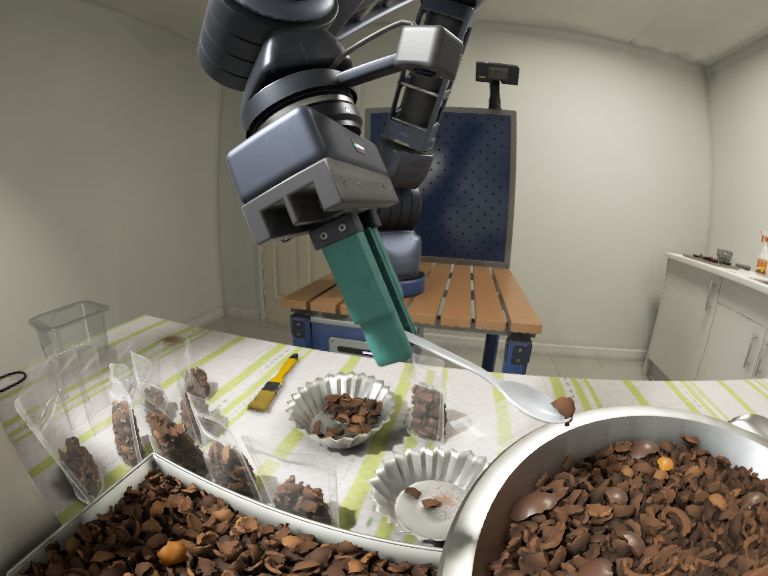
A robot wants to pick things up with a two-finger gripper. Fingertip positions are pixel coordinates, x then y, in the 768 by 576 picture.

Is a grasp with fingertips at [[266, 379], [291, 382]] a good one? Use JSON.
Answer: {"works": true}

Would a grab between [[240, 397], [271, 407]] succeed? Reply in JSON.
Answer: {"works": false, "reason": "slips"}

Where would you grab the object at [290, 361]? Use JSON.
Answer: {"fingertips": [[264, 380], [291, 383]]}

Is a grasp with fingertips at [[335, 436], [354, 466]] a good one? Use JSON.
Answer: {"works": true}

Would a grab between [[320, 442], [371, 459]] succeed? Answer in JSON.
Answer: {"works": false, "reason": "blocked"}

